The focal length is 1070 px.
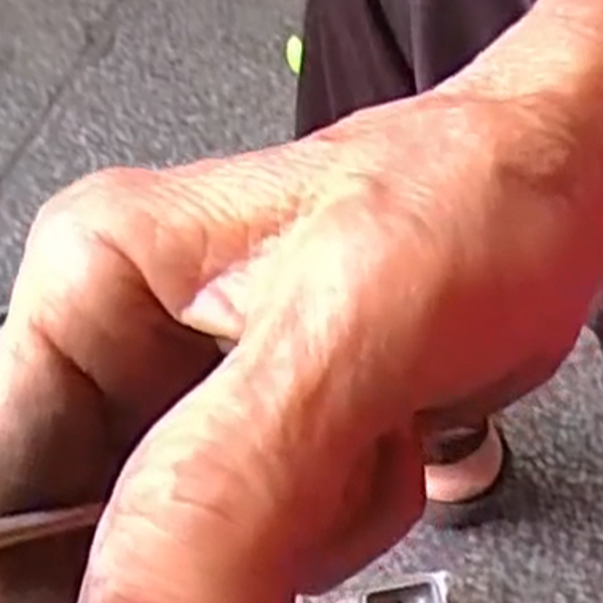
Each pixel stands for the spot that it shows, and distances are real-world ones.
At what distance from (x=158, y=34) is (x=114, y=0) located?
0.051 metres

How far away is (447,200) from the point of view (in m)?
0.135

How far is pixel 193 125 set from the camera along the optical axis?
79.8 centimetres

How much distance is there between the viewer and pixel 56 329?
14.9 centimetres

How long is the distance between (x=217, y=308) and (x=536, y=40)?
7.3cm

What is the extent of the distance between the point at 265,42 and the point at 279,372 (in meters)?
0.768

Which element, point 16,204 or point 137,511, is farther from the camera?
point 16,204

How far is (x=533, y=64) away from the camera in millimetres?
173

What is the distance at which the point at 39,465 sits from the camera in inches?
5.76

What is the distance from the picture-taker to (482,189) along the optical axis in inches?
5.48

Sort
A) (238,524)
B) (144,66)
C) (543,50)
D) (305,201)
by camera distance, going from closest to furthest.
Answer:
(238,524) < (305,201) < (543,50) < (144,66)

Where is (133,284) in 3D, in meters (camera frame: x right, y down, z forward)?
(-0.024, -0.002, 0.150)

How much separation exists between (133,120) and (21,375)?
26.48 inches

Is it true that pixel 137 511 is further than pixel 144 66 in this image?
No

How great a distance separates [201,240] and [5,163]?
2.145 feet

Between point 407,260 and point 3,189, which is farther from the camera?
point 3,189

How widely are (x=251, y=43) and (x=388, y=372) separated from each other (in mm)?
759

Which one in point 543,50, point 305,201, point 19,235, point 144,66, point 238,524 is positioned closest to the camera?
point 238,524

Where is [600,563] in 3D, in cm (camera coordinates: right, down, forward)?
(18.2, 16.0, 66.5)

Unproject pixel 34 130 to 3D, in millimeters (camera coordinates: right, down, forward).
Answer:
(-198, -127, 784)

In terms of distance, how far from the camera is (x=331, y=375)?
0.392 feet

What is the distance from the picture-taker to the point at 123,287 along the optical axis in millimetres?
149

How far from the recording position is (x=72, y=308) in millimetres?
148
